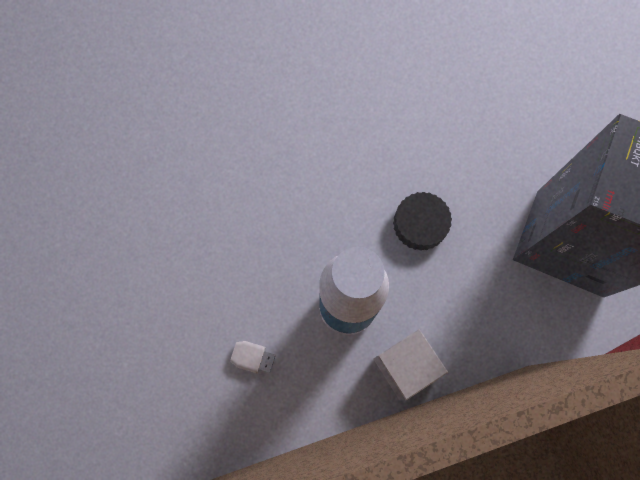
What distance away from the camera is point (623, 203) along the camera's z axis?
32.9 cm

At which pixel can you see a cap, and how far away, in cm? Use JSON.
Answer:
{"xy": [422, 221], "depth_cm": 45.3}

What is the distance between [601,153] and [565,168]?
7.0 cm

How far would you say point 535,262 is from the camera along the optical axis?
1.456 feet

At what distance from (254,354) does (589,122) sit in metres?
0.346

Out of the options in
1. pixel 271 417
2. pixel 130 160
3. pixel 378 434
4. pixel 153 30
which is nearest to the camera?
pixel 378 434

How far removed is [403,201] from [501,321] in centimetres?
12.2

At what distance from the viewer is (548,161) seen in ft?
1.586

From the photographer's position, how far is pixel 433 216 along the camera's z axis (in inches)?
17.87

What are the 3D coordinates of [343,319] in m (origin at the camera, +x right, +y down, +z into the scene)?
(0.015, 0.050, 0.361)

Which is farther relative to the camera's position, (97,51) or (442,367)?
(97,51)

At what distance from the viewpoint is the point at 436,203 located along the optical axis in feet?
1.498

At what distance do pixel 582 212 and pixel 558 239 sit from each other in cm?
5.1

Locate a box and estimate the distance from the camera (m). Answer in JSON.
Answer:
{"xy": [590, 215], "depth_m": 0.339}

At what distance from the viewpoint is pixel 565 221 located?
36.1 cm

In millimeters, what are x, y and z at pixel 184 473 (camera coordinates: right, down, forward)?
(-100, 171, 418)

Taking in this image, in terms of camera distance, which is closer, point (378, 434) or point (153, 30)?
point (378, 434)

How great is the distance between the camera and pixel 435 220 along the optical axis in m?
0.453

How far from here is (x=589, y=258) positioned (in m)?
0.395
